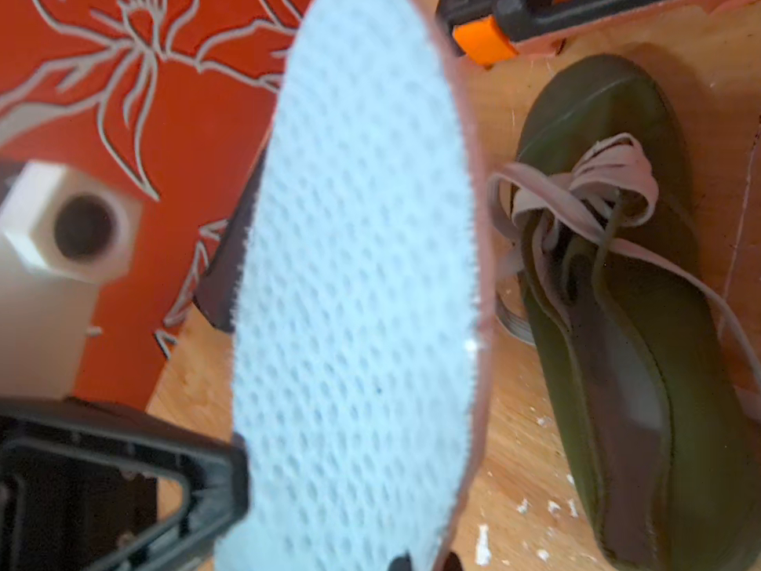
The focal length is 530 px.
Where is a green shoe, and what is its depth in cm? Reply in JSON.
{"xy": [670, 469], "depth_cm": 19.7}
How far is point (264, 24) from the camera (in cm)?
67.2
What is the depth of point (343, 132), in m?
0.108
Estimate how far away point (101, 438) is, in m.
0.138
